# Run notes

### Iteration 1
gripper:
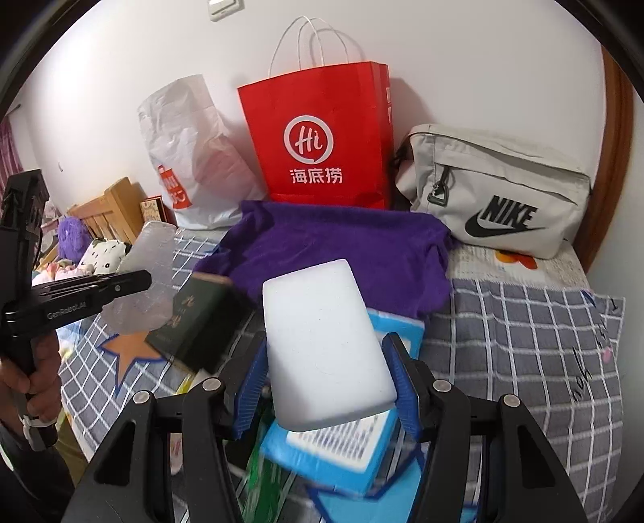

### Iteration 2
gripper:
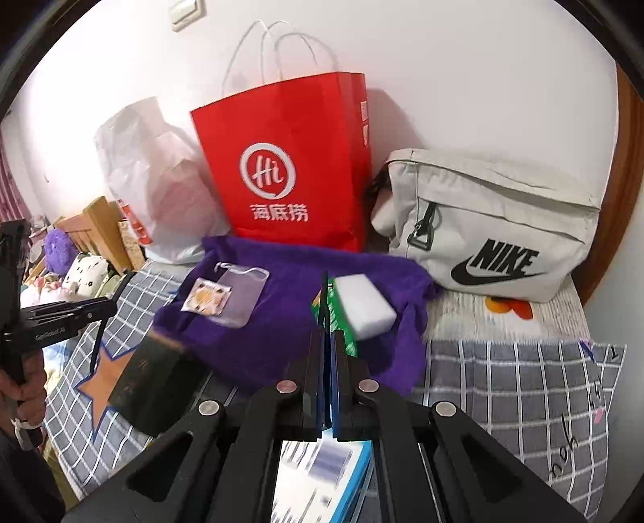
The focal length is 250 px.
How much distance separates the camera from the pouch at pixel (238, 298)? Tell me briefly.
It's 14 in away.
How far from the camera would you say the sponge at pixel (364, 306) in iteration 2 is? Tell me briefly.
That's 11 in.
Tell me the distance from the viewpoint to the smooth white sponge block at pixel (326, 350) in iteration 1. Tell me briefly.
That's 4 in.
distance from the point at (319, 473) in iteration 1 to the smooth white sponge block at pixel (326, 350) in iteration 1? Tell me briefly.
Looks like 5 in.
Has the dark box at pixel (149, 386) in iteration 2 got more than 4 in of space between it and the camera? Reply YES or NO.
YES.
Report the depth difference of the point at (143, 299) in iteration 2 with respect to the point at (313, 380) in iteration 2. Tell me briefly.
Depth difference is 12 in.
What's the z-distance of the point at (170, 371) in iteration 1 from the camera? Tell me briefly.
It's 10 in away.
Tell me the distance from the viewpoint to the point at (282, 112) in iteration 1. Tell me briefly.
About 13 in.
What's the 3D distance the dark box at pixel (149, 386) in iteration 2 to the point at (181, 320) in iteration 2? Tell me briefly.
About 5 in apart.
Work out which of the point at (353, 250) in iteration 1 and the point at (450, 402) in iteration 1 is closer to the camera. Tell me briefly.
Looks like the point at (450, 402) in iteration 1.
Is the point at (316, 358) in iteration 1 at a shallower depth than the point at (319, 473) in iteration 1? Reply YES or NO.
YES.
